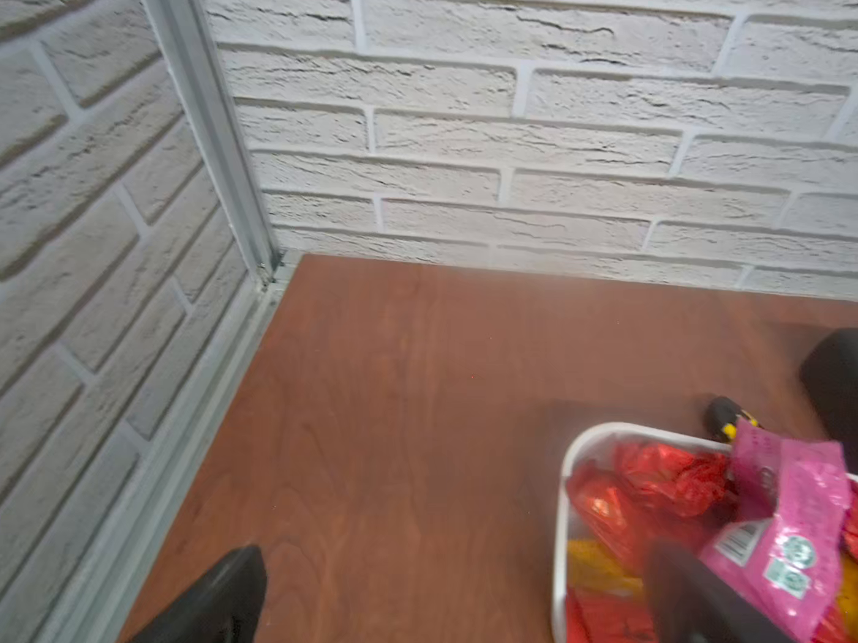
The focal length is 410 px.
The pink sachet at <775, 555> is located 21.7cm from the end effector's fingertips.
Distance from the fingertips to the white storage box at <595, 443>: 23.5cm.
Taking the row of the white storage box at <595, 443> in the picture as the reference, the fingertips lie below it.
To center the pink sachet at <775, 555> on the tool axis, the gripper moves 16.8cm to the right and 11.2cm down.
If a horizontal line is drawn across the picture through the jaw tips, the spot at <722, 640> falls below it.
